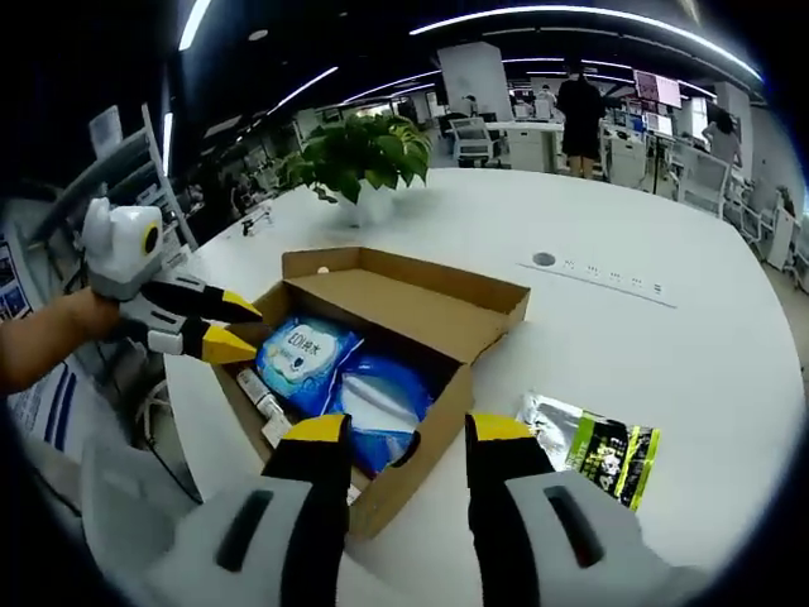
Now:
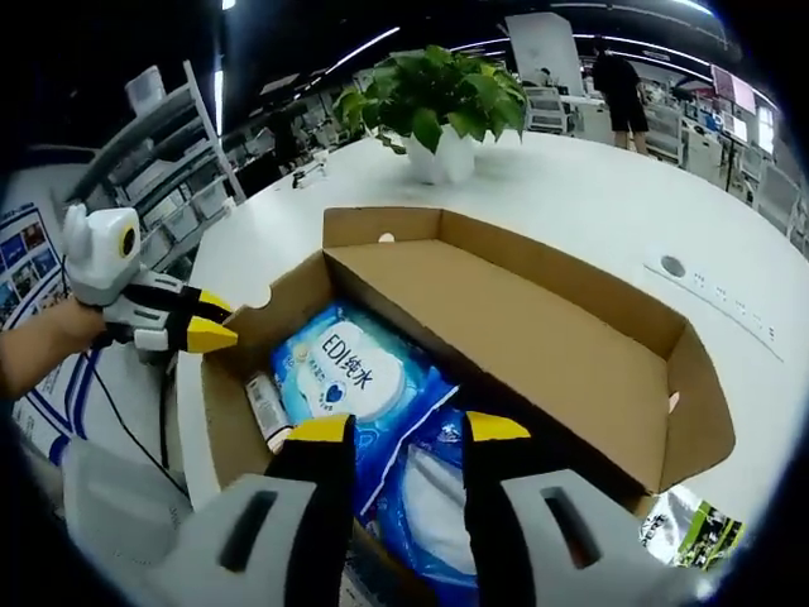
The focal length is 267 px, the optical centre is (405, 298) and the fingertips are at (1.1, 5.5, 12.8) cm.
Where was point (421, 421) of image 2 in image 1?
[345, 358]
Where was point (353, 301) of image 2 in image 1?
[306, 312]
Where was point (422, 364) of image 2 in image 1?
[345, 333]
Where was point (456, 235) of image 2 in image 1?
[371, 264]
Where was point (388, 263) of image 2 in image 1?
[326, 285]
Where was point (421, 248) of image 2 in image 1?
[348, 274]
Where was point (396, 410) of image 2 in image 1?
[333, 359]
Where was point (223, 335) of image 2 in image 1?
[239, 348]
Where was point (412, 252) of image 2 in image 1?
[343, 277]
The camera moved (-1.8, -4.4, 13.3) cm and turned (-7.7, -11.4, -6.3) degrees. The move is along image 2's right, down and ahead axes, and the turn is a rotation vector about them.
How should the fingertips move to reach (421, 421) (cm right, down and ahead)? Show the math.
Match in image 1: (345, 358)
Lens distortion: small
Corrected for the turn = (345, 358) rotated by (7.7, 11.4, 6.3) degrees = (396, 316)
Parallax in y = 316 - 421 = -105 px
Pixels from centre = 316 - 298 = 18 px
Depth = (focal length * move down - pixels from centre * move ahead) / parallax = (267 * (-4.4) - 18 * 13.3) / (-105) = (-1174.8 - 239.4) / (-105) = -1414.2 / (-105) = 13.5 cm
Right of the camera: about 0.9 cm
Down from the camera: about 6.8 cm
Offset = (right, down, depth) - fingertips = (0.9, 6.8, 13.5) - (1.1, 5.5, 12.8) = (-0.2, 1.3, 0.7) cm
Would the fingertips close on that exact spot? maybe
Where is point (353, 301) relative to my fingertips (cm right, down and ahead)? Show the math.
Match in image 1: (306, 312)
Lens distortion: small
Corrected for the turn = (306, 312) rotated by (7.7, 11.4, 6.3) degrees = (364, 269)
Parallax in y = 269 - 301 = -32 px
Pixels from centre = 269 - 298 = -29 px
Depth = (focal length * move down - pixels from centre * move ahead) / parallax = (267 * (-4.4) - (-29) * 13.3) / (-32) = (-1174.8 - (-385.7)) / (-32) = -789.1 / (-32) = 24.7 cm
Right of the camera = (x - centre x) * depth / focal length = (353 - 405) * 24.7 / 267 = -4.8 cm
Down from the camera = (y - centre y) * depth / focal length = (301 - 298) * 24.7 / 267 = 0.3 cm
Offset = (right, down, depth) - fingertips = (-4.8, 0.3, 24.7) - (1.1, 5.5, 12.8) = (-5.9, -5.2, 11.9) cm
Would the fingertips close on that exact spot? no
